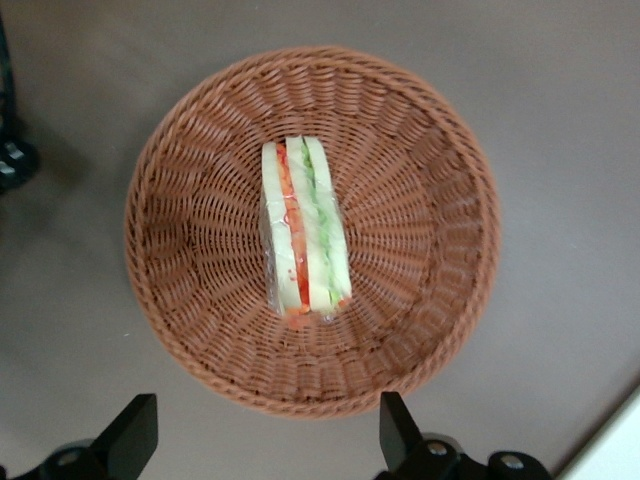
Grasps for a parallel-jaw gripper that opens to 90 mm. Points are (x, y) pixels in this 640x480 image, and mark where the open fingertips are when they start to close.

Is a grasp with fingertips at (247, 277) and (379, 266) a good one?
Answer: Yes

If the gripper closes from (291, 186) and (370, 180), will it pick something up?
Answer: No

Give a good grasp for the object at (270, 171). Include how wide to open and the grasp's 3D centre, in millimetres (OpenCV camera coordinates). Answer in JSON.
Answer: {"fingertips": [[265, 251], [354, 242]], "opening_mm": 60, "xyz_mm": [-8, 1, 260]}

